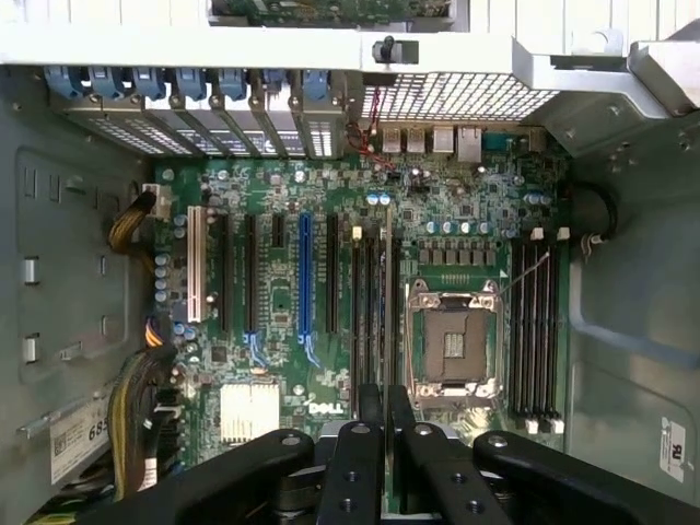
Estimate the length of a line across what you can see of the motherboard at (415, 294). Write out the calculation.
True size ~ 32.2 cm
Endpoints: (154, 307), (566, 287)
Size in the image = sqrt((566 - 154)**2 + (307 - 287)**2) = 412 px
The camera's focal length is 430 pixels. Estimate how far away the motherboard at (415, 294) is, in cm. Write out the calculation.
Depth = focal length * true size / size in the image = 430 * 32.2 / 412 = 33.6 cm
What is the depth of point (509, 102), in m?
0.24
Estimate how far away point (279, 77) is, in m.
0.21
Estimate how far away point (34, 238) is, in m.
0.21
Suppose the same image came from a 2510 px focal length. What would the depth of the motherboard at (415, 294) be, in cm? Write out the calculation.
Depth = focal length * true size / size in the image = 2510 * 32.2 / 412 = 196.2 cm
